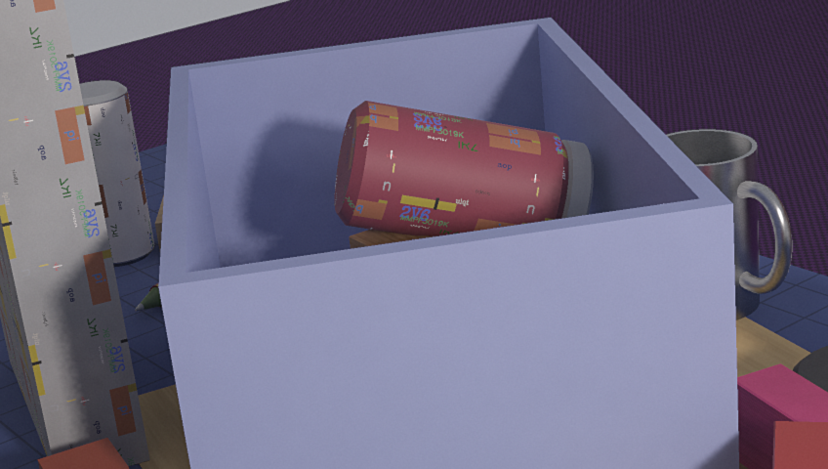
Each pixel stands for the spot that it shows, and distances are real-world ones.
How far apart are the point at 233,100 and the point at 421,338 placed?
0.376 meters

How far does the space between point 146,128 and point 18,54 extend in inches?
149.20

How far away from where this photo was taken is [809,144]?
3.799m

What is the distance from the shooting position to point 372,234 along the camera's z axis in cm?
88.9

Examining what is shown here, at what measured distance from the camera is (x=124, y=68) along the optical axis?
5.189 m

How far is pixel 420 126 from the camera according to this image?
85.7cm

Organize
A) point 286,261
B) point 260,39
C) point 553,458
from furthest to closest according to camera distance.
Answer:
point 260,39 > point 553,458 > point 286,261

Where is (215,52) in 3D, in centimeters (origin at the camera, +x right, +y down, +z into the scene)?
(-69.2, -63.5, 527.8)

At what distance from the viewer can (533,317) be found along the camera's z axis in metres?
0.693

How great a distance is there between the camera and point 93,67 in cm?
524.5

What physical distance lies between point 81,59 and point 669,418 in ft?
16.038

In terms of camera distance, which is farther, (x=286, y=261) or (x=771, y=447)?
(x=771, y=447)

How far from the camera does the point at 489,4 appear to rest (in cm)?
553.1

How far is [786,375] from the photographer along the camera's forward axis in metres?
0.785

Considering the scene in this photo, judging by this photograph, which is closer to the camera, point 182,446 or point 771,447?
point 771,447

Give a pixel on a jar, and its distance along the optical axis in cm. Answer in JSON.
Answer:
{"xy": [454, 173], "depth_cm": 85.1}

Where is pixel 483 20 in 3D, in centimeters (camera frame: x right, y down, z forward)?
(24.5, -75.3, 532.2)

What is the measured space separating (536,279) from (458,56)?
0.369 metres
